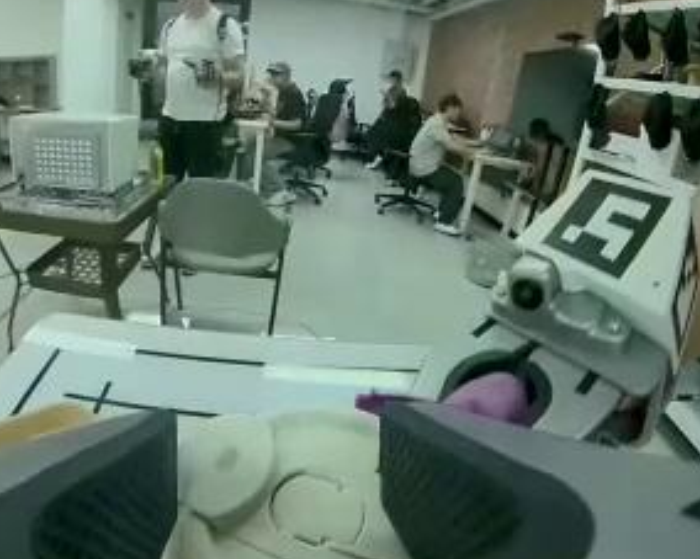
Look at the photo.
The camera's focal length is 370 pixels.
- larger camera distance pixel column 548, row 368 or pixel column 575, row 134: pixel column 575, row 134
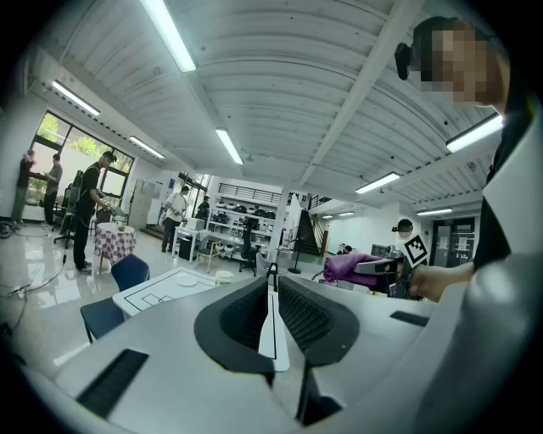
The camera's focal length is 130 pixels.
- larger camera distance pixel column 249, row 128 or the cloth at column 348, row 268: pixel column 249, row 128
